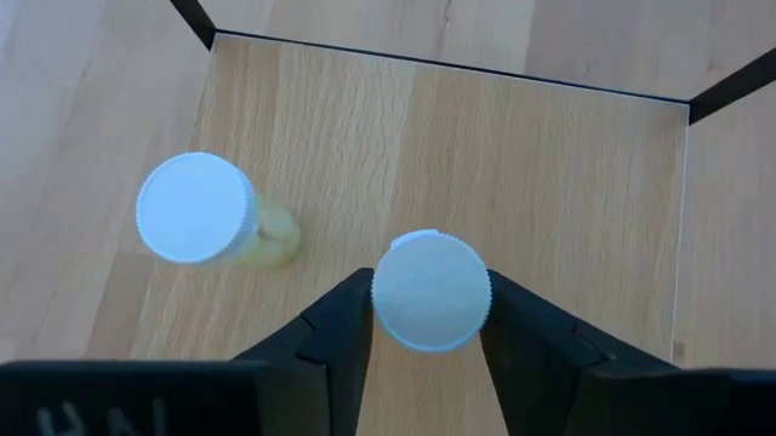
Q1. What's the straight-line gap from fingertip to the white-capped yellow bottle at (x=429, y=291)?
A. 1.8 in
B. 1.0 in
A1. B

